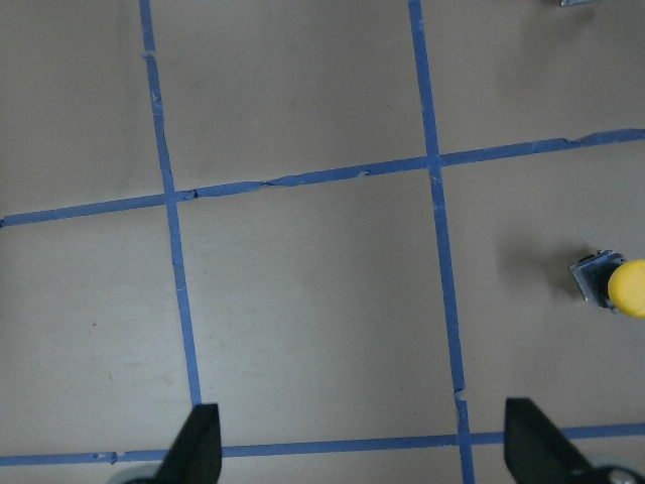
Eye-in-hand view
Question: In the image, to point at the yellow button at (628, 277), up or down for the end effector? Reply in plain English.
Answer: Should be up.

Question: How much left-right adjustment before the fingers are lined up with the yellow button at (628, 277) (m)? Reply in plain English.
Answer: Probably 0.187 metres to the right.

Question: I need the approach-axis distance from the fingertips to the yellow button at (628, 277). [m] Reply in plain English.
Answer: About 0.152 metres, forward only.

